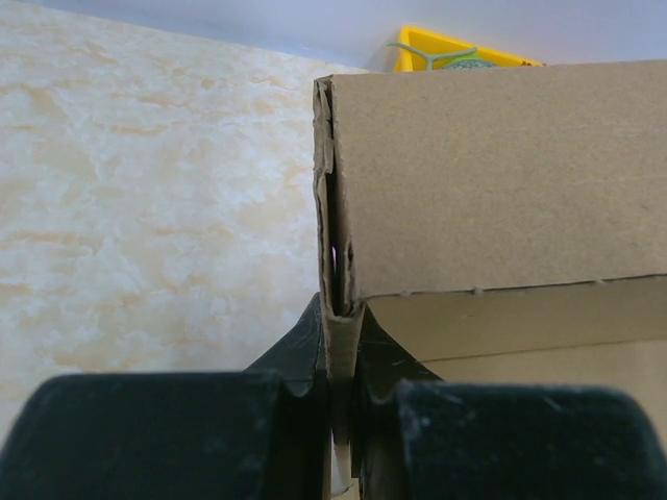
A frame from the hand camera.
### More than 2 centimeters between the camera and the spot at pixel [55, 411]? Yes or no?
Yes.

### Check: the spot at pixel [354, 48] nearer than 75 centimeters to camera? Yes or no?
Yes.

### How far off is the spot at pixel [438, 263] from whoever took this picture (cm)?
6.5

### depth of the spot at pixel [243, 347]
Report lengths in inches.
13.8

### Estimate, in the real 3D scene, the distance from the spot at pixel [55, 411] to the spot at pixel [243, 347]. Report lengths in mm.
331

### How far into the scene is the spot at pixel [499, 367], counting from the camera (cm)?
23.4

